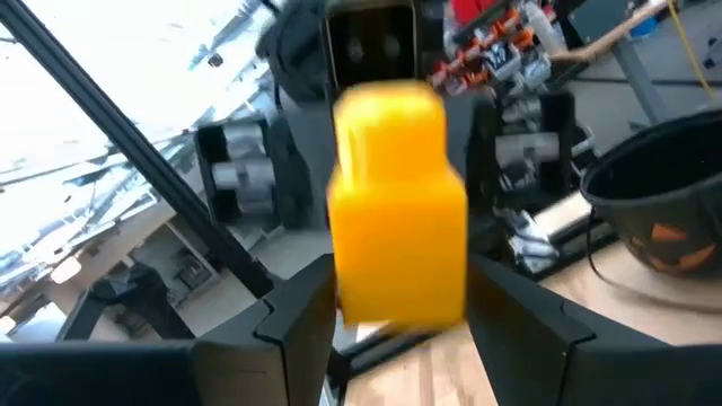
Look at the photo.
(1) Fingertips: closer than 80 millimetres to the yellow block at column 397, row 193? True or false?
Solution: True.
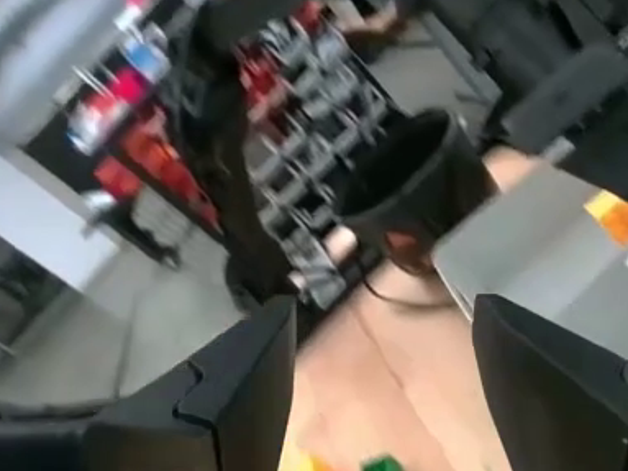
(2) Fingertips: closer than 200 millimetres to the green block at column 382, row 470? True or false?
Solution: False.
